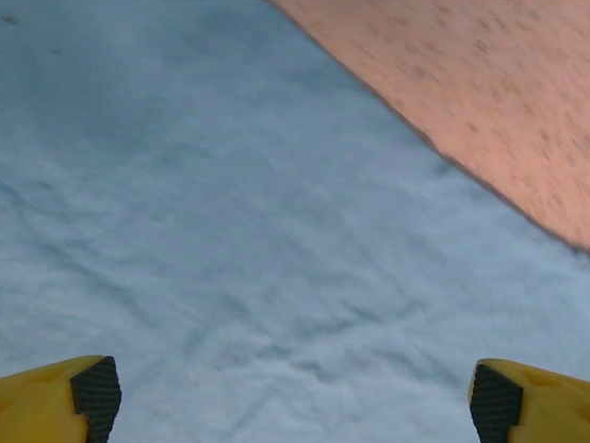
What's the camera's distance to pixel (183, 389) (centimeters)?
It's roughly 17.4 cm from the lens.

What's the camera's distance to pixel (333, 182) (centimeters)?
It's roughly 16.7 cm from the lens.

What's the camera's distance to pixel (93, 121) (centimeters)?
It's roughly 13.5 cm from the lens.

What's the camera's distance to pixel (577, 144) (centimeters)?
It's roughly 19.8 cm from the lens.

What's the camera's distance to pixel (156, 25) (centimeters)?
It's roughly 13.2 cm from the lens.

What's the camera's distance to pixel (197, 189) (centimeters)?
It's roughly 15.2 cm from the lens.

